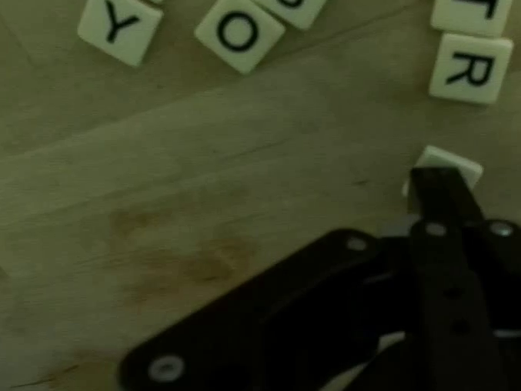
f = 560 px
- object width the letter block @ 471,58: 2 centimetres.
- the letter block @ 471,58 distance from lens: 15 centimetres.
